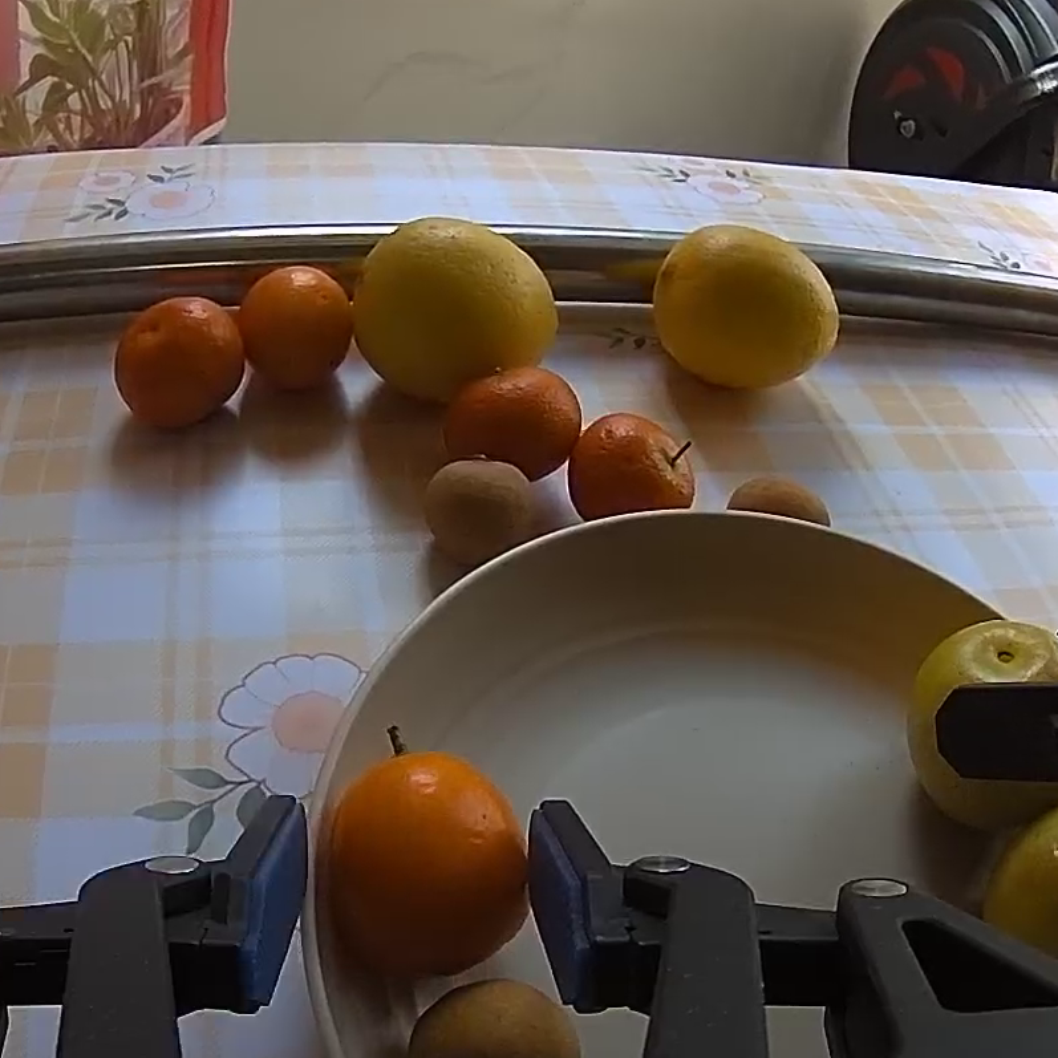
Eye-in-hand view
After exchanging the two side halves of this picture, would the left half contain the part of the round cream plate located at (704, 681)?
Yes
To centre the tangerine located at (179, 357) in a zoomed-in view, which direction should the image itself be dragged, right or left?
Right
